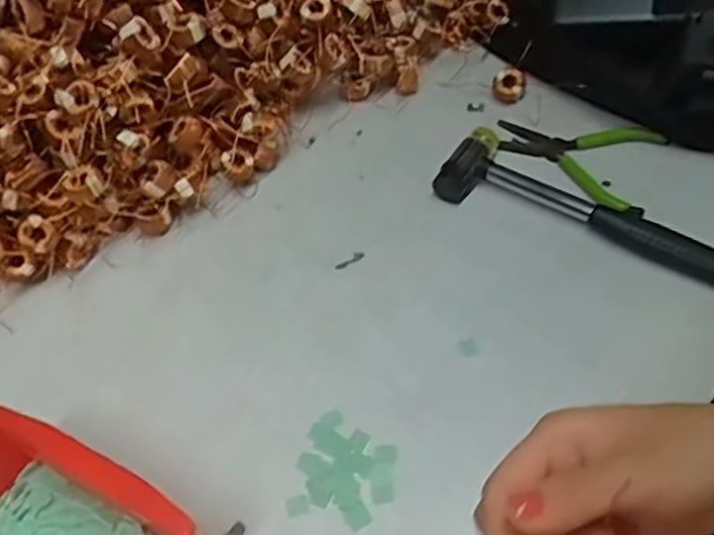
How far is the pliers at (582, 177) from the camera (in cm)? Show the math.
Edge pixels: (497, 122), (667, 144)
Physical span parallel to the image plane ~ 12.3 cm
Apparent span = sqrt((667 - 497)**2 + (144 - 122)**2) = 171 px
Focal length ~ 670 px
Distance from the camera = focal length * physical span / apparent span = 670 * 12.3 / 171 = 48.2 cm
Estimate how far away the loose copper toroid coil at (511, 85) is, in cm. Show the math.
Edge pixels: (509, 67), (509, 104)
Physical span parallel to the image plane ~ 2.8 cm
Apparent span = 104 - 67 = 37 px
Distance from the camera = focal length * physical span / apparent span = 670 * 2.8 / 37 = 50.7 cm
